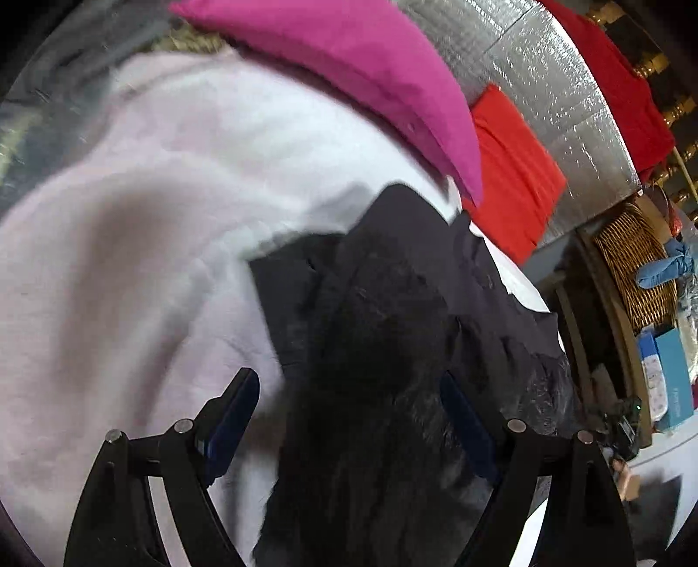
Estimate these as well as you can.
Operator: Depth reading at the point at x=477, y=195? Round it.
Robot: 27 cm
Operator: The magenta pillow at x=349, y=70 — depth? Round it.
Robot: 17 cm
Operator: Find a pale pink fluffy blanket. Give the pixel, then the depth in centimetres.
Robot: x=144, y=227, 14 cm
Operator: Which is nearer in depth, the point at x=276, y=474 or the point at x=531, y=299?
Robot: the point at x=276, y=474
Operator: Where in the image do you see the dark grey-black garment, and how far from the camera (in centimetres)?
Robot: x=384, y=332, 14 cm
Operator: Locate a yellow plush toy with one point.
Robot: not in view
